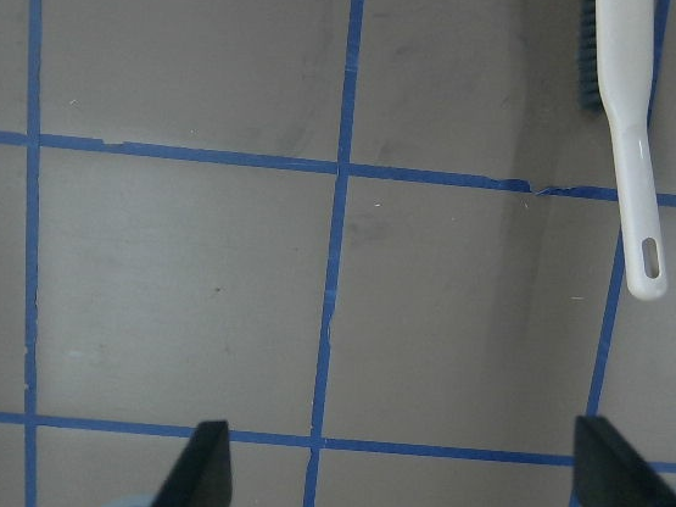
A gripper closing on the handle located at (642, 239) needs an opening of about 2.4 cm.
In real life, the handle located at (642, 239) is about 12.0 cm long.
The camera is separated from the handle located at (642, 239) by 38.6 cm.
